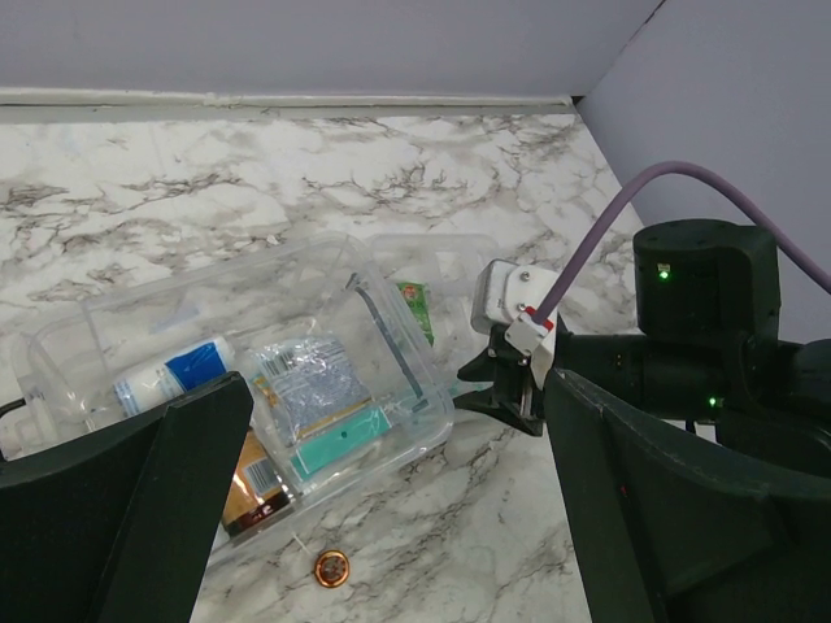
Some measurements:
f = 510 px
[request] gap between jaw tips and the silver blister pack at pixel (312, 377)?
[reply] about 25.3 cm
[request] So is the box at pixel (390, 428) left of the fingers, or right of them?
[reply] left
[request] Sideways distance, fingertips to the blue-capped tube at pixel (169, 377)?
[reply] 17.2 cm to the left
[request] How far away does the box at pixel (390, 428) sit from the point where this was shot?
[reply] about 44.1 cm
